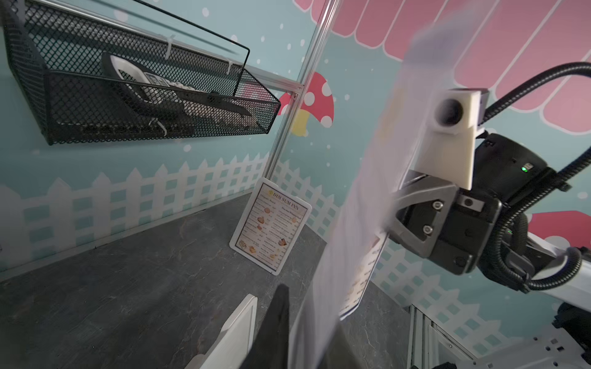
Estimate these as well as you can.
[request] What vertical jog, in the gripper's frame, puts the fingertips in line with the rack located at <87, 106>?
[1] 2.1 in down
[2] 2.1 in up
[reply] [2] 2.1 in up
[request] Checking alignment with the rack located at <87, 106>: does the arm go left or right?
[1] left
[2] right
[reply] [1] left
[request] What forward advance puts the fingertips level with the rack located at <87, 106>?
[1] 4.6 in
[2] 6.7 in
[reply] [2] 6.7 in
